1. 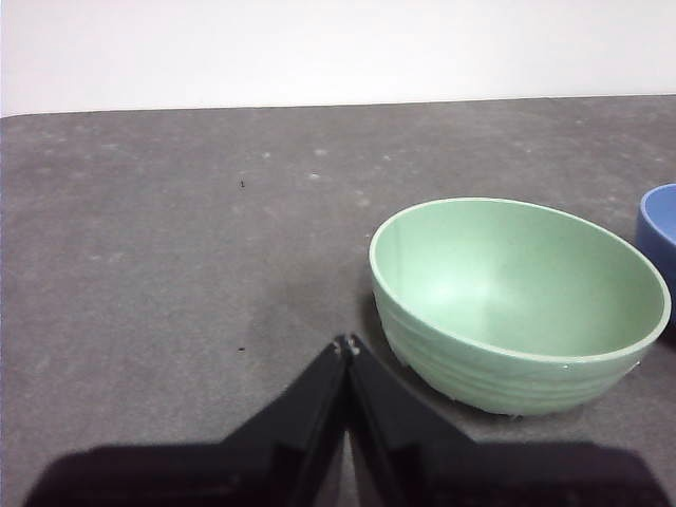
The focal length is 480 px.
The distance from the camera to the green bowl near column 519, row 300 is 318mm.
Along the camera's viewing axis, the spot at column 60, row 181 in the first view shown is 504mm out.
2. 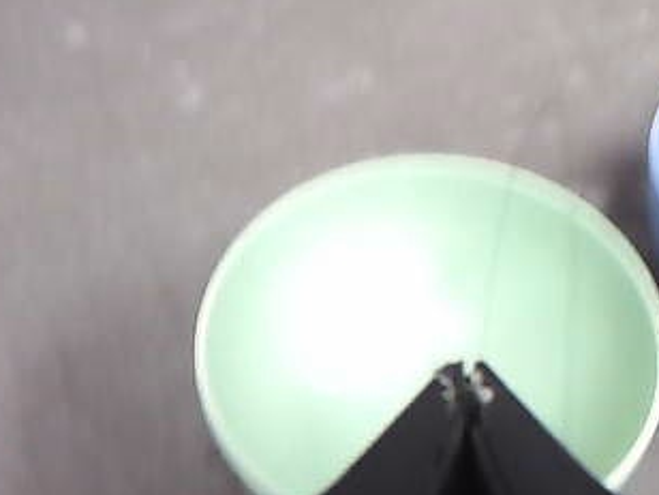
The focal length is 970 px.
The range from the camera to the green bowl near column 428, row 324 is 384mm.
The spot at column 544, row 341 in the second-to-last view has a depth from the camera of 293mm.
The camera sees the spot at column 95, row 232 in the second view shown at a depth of 444mm.
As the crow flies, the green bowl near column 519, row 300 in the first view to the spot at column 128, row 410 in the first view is 245mm.
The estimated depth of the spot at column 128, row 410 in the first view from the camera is 260mm.
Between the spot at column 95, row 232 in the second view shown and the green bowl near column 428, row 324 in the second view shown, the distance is 157mm.
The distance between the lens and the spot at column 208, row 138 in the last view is 482mm.
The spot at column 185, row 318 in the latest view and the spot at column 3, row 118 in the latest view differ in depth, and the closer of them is the spot at column 185, row 318 in the latest view.
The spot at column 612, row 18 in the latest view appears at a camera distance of 538mm.
